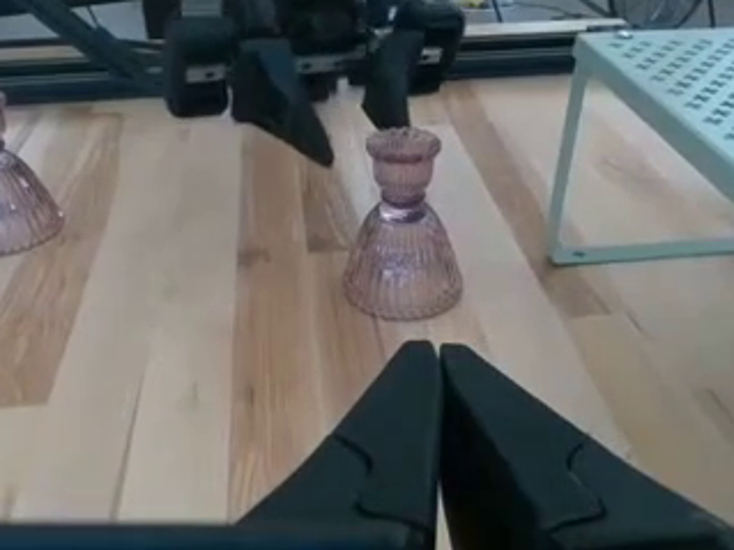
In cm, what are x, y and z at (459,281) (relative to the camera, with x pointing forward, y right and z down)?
(42.2, 5.2, 0.4)

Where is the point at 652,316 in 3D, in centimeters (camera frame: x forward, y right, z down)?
(40.6, 15.5, 2.2)

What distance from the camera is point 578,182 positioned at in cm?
53.3

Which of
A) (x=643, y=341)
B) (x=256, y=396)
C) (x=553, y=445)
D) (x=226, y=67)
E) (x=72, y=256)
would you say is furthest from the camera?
(x=72, y=256)

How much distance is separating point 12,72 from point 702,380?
0.646m

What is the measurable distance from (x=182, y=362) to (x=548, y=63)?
19.88 inches

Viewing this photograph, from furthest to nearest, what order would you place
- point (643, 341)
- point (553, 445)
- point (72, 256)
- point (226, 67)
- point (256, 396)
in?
1. point (72, 256)
2. point (226, 67)
3. point (643, 341)
4. point (256, 396)
5. point (553, 445)

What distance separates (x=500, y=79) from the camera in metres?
0.710

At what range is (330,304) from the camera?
420 millimetres

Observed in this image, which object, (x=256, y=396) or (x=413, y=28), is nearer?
(x=256, y=396)

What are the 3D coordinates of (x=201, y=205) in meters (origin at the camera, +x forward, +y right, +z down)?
(0.515, -0.114, -0.048)

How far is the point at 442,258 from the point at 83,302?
203 mm

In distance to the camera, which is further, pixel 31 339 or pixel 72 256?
pixel 72 256

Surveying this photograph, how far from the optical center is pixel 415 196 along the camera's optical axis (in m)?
0.391

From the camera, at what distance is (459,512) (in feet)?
0.296

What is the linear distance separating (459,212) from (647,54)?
6.96 inches

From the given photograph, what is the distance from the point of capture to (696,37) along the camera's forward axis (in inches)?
14.68

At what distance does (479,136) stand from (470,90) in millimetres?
102

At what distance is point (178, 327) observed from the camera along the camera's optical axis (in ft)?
1.325

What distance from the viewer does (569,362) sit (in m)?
0.377

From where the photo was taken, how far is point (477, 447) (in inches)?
3.16

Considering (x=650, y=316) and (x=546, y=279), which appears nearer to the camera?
(x=650, y=316)

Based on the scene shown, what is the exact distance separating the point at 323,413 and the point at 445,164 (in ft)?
0.883
